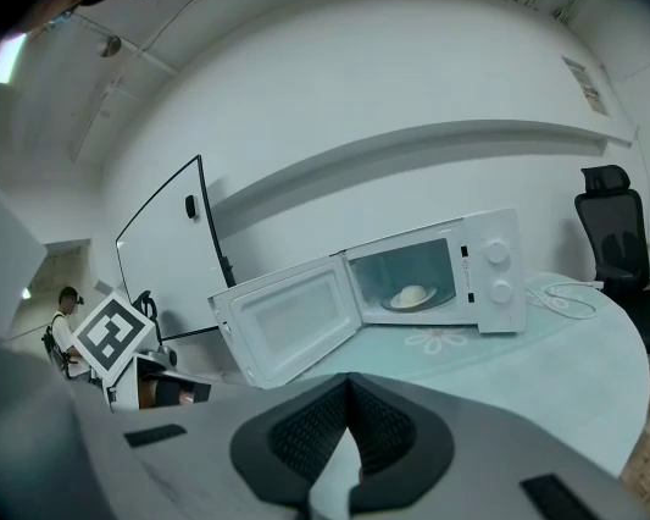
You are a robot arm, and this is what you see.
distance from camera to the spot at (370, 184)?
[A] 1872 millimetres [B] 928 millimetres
[B] 928 millimetres
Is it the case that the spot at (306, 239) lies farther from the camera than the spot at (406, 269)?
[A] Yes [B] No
[A] Yes
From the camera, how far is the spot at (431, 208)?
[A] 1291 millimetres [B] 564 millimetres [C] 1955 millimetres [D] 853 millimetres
[D] 853 millimetres
